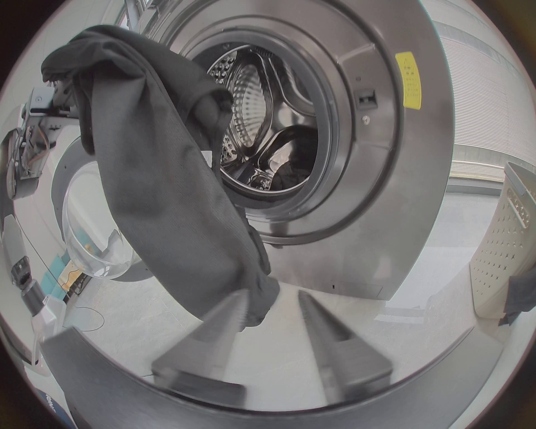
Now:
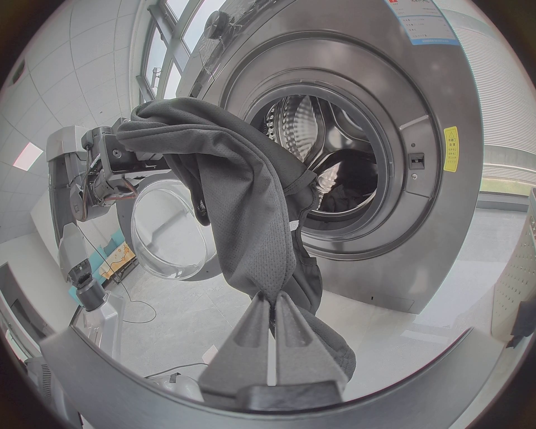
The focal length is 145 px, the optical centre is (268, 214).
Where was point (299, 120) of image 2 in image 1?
[248, 96]
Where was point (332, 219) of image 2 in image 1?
[278, 198]
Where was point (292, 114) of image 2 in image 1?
[241, 93]
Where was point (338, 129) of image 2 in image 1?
[288, 106]
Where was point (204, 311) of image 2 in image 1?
[158, 316]
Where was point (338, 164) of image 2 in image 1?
[289, 144]
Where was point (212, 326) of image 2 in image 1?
[167, 331]
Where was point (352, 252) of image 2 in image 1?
[300, 234]
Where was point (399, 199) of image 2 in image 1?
[350, 154]
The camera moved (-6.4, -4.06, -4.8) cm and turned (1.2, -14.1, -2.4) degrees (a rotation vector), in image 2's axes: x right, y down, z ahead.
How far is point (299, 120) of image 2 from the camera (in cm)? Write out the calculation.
In image 1: (248, 96)
Lens distortion: too large to triangulate
Depth ≈ 46.8 cm
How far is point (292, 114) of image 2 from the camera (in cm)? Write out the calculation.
In image 1: (241, 93)
Lens distortion: too large to triangulate
Depth ≈ 47.3 cm
